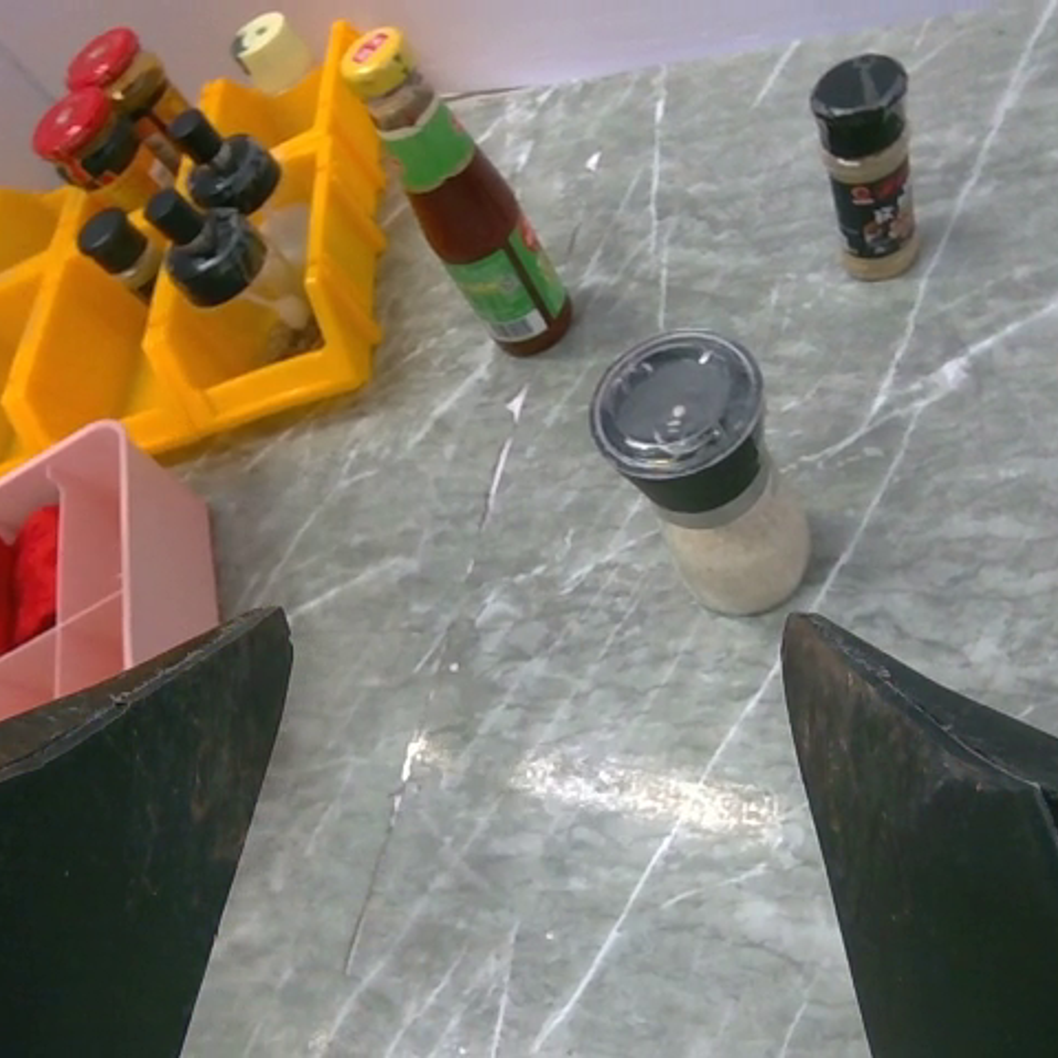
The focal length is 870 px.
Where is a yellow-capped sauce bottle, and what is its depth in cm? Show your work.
Position in the image: (472, 221)
Edge pixels: (416, 217), (492, 167)
Size in pixels = sqrt((492 - 416)^2 + (217 - 167)^2) = 91 px
Actual size: about 4.5 cm
Depth = focal length * actual size / size in pixels = 870 * 4.5 / 91 = 43.0 cm
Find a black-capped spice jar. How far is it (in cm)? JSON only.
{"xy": [860, 98], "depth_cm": 37.3}
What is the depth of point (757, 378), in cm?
29.5
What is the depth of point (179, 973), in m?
0.110
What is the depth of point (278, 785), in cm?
44.8
